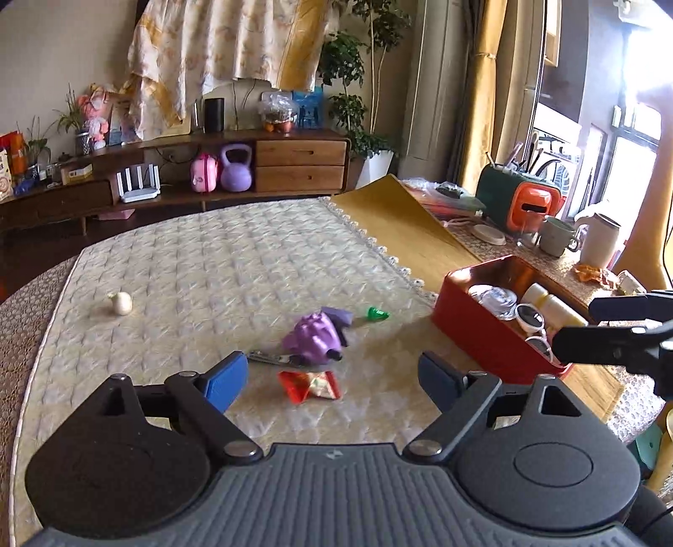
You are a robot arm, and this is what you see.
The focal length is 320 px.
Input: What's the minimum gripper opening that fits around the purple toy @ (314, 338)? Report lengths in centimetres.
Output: Probably around 5.1 cm.
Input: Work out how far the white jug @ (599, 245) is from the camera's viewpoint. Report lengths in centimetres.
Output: Maybe 53.0 cm.
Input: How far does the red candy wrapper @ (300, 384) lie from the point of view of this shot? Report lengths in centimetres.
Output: The camera is 26.3 cm from the red candy wrapper @ (300, 384).
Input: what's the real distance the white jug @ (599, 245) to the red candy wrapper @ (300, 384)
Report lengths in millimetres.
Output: Approximately 719 mm.
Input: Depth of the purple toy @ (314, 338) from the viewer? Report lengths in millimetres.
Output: I'd say 282 mm.
